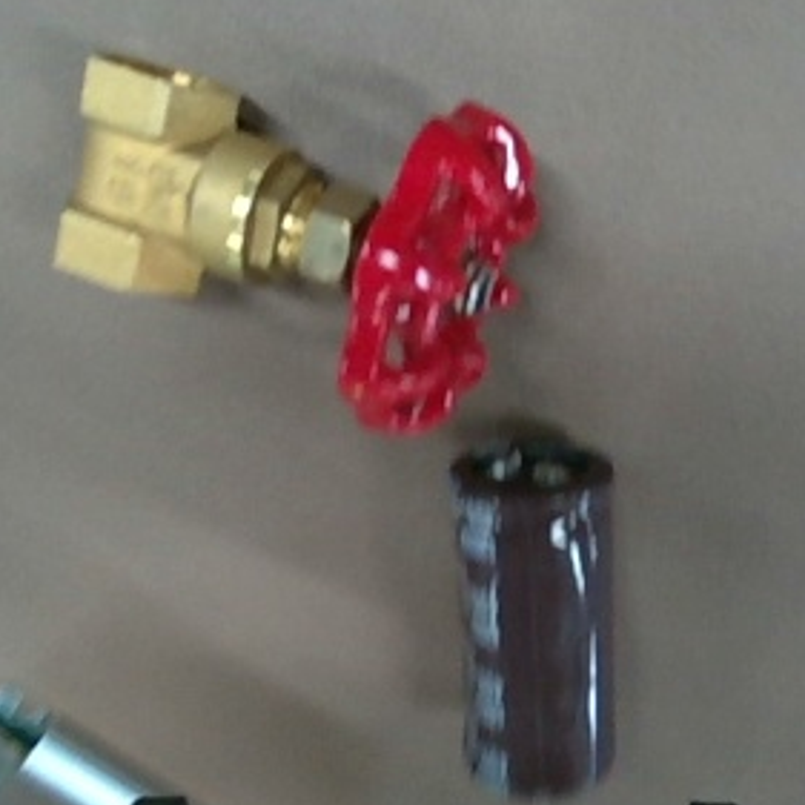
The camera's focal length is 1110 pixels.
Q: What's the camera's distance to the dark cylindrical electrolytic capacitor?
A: 19.3 centimeters
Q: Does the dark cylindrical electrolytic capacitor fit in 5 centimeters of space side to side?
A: Yep
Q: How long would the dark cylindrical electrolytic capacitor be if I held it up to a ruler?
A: 6.8 centimeters
